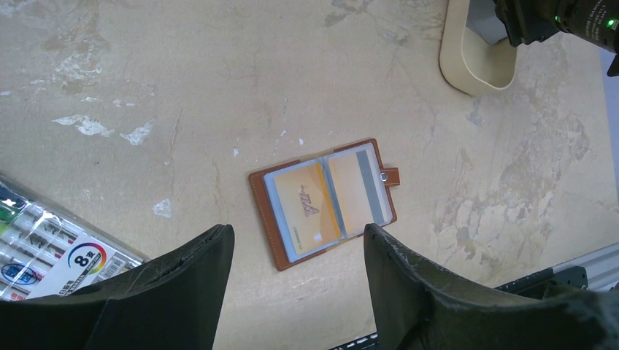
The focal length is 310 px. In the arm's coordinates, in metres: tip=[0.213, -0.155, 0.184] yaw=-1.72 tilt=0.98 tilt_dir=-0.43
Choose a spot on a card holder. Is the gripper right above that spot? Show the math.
Card holder: pixel (325, 203)
Where the gripper would land: (237, 218)
Offset right in the picture ≈ 0.090 m
Offset up in the picture ≈ 0.016 m
Picture right, in the arm's axes = (cos(yaw), sin(yaw)) = (cos(-1.72), sin(-1.72)) = (-0.149, -0.989)
Picture up, in the arm's axes = (-sin(yaw), cos(yaw)) = (0.989, -0.149)
Move = offset right × picture right + offset up × picture up = 0.090 × (-0.149, -0.989) + 0.016 × (0.989, -0.149) = (0.002, -0.091) m
Target = tip + move = (0.213, -0.155) + (0.002, -0.091) = (0.215, -0.246) m
Length of the move = √(0.002² + (-0.091)²) = 0.091 m
Lined up (within 0.02 m)? 0.091 ≥ 0.02, so no
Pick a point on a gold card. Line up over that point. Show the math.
Gold card: pixel (305, 208)
Where the gripper would land: (237, 218)
Offset right in the picture ≈ 0.067 m
Offset up in the picture ≈ 0.010 m
Picture right, in the arm's axes = (cos(yaw), sin(yaw)) = (cos(-1.72), sin(-1.72)) = (-0.149, -0.989)
Picture up, in the arm's axes = (-sin(yaw), cos(yaw)) = (0.989, -0.149)
Move = offset right × picture right + offset up × picture up = 0.067 × (-0.149, -0.989) + 0.010 × (0.989, -0.149) = (0.000, -0.068) m
Target = tip + move = (0.213, -0.155) + (0.000, -0.068) = (0.213, -0.223) m
Length of the move = √(0.000² + (-0.068)²) = 0.068 m
Lined up already (within 0.02 m)? 0.068 ≥ 0.02, so no
